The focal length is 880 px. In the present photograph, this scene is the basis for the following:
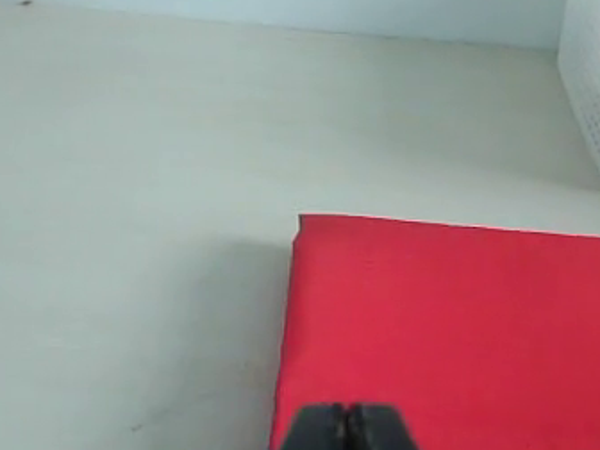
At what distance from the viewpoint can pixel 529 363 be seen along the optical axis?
36.4 centimetres

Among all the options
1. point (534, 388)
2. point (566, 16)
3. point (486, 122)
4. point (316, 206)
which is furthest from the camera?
point (566, 16)

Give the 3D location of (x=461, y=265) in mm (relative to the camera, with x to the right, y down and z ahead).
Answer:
(75, 19, 401)

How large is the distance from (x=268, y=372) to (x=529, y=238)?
0.143 meters

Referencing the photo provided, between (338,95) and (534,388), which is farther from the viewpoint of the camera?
(338,95)

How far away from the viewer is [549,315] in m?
0.383

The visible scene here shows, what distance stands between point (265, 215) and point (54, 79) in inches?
7.93

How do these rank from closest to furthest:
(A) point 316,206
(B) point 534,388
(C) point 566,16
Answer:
(B) point 534,388 < (A) point 316,206 < (C) point 566,16

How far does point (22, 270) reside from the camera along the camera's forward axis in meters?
0.418

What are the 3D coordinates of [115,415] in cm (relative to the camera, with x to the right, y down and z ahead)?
(-7.2, 7.4, 34.7)

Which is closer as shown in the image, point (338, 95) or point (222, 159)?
point (222, 159)

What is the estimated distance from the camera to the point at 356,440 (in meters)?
0.102

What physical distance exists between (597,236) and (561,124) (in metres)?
0.166

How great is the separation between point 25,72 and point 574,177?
355 millimetres

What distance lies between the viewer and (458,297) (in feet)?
1.272

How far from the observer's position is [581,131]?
0.558 meters

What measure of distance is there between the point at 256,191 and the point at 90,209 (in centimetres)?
8.8

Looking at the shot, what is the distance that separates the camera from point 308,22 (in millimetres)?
669

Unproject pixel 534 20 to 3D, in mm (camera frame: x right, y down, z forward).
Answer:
(176, -153, 652)

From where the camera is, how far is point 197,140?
1.729 feet

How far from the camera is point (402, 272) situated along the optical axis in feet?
1.297

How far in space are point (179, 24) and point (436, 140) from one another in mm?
237

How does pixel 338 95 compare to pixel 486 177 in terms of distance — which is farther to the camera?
pixel 338 95
